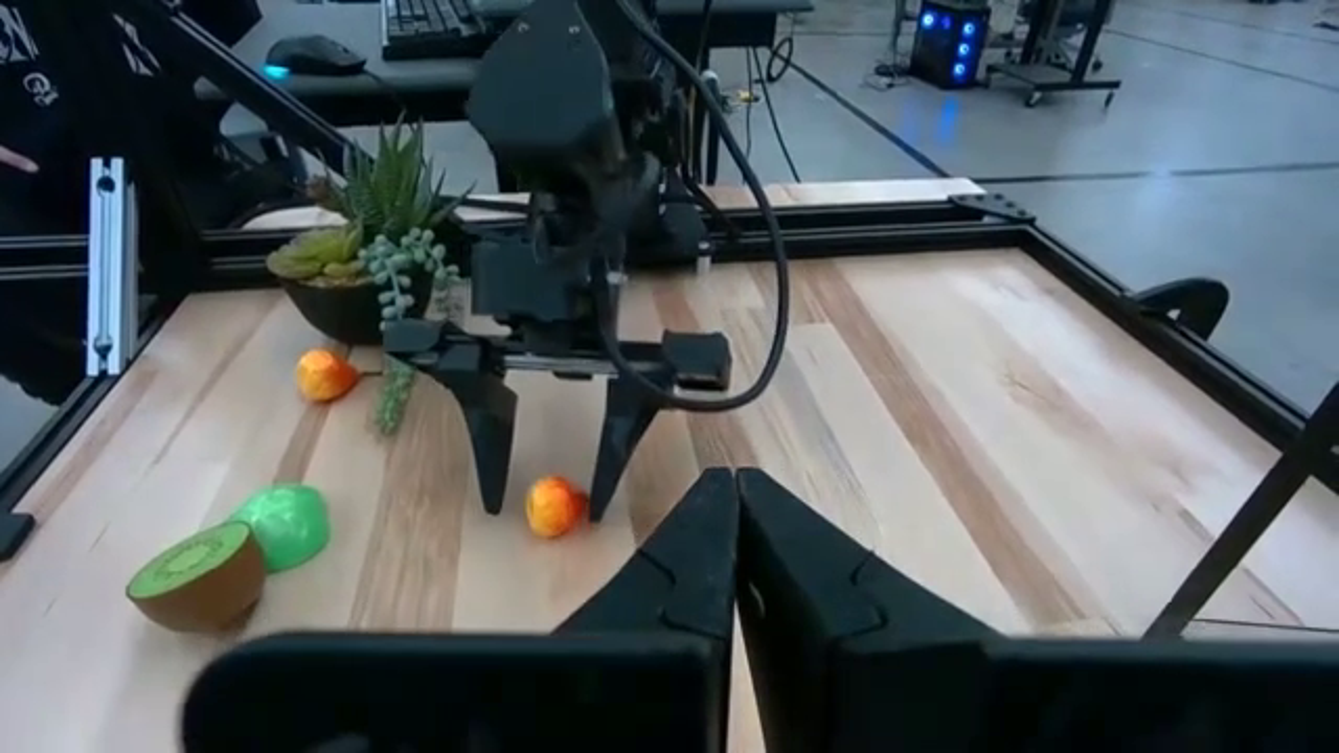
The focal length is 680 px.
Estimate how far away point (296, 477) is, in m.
0.38
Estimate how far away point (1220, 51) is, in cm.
535.4
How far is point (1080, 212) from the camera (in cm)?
305.5
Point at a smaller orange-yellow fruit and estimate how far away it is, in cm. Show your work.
Location: (555, 500)
Opposite edges: (556, 477), (556, 536)
Span in the image = 536 − 477 = 59 px
Physical span ≈ 2.9 cm
Depth = focal length × physical span ÷ span in the image = 680 × 2.9 ÷ 59 = 33.4 cm
